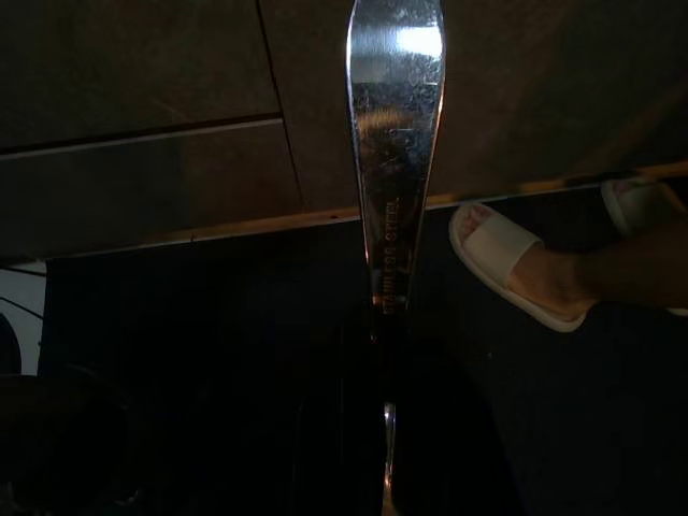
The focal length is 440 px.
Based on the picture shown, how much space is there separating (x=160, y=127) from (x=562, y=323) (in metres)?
0.642

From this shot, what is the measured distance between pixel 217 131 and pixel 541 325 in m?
0.573

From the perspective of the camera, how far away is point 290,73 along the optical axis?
1.332ft

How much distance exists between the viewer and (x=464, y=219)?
74.8 centimetres

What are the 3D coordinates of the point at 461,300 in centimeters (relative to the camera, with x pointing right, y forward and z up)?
(19.4, 70.8, -8.7)

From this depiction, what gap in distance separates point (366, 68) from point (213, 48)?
0.351 metres

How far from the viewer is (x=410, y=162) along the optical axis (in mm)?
72

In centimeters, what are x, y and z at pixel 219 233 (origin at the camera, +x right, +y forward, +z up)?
(-22.4, 77.4, 2.5)

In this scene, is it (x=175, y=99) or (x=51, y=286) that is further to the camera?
(x=51, y=286)

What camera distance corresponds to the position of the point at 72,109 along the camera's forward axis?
0.410m

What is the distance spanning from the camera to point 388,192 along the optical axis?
7.3 cm

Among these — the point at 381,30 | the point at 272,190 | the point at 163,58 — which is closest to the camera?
the point at 381,30

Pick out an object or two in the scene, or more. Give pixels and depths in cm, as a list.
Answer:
- steel utensil (395, 161): 7.2 cm

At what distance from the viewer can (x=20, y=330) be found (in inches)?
28.25

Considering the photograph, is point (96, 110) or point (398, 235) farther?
point (96, 110)

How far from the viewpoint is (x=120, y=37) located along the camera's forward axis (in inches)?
13.55

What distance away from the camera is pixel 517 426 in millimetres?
645

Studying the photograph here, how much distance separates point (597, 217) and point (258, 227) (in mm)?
608
